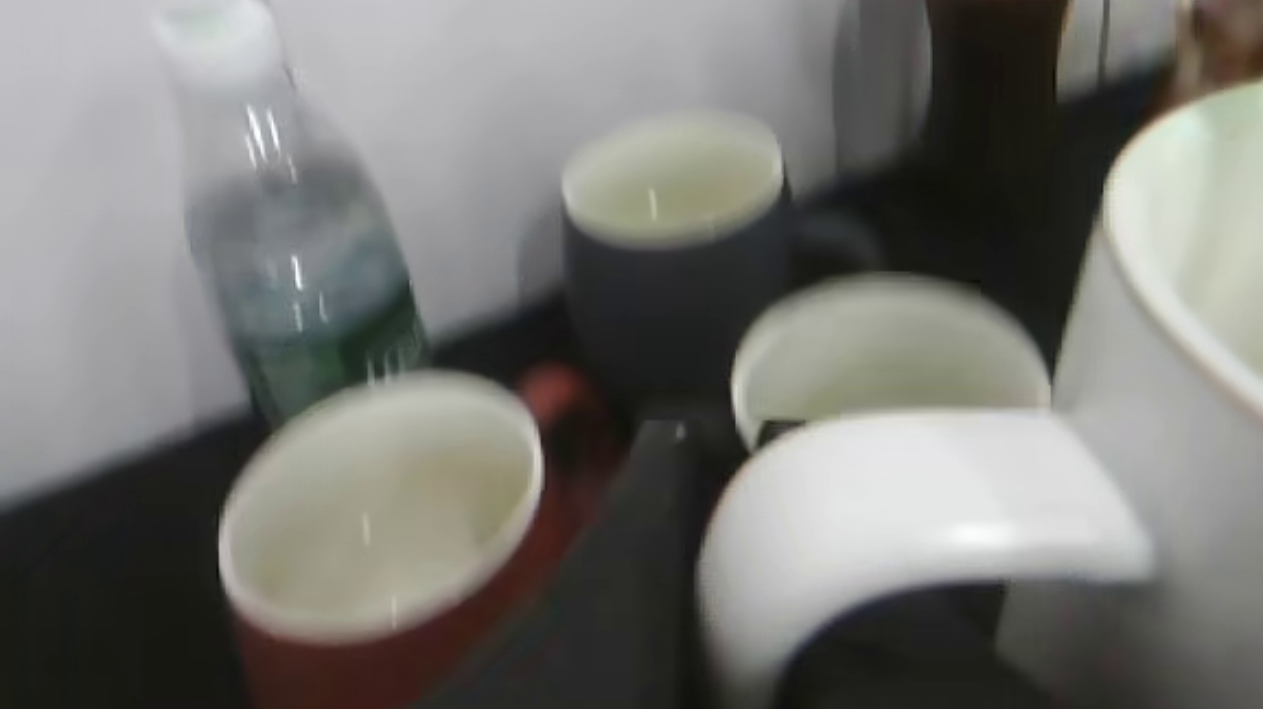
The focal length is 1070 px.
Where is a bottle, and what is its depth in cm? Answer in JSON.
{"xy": [294, 246], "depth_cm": 30.7}
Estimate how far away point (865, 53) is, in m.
0.47
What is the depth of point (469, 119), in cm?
39.6
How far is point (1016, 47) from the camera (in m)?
0.42
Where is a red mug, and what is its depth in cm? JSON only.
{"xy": [406, 513], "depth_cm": 29.7}
